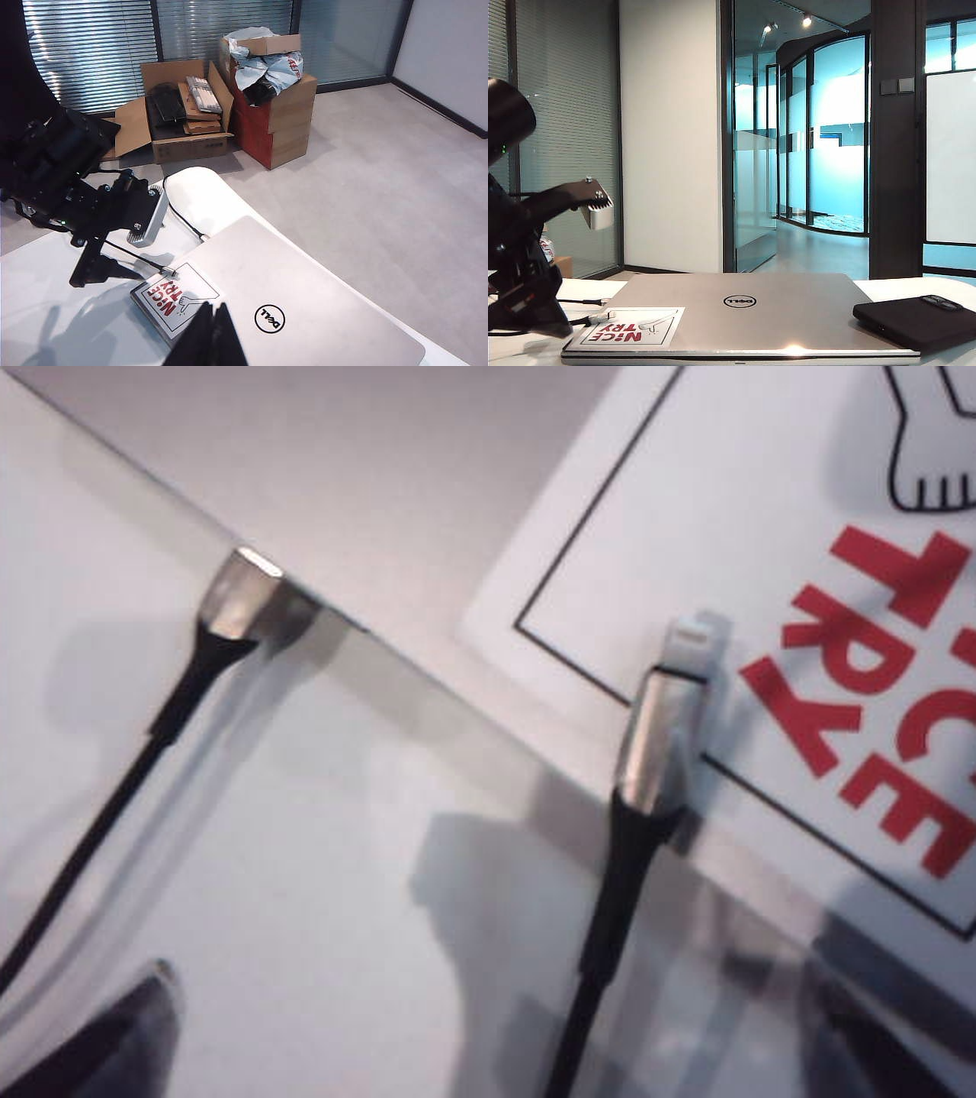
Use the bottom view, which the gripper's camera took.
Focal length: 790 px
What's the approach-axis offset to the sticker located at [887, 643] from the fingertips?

Around 0.033 meters forward.

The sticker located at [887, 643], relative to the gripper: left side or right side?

Right, no doubt.

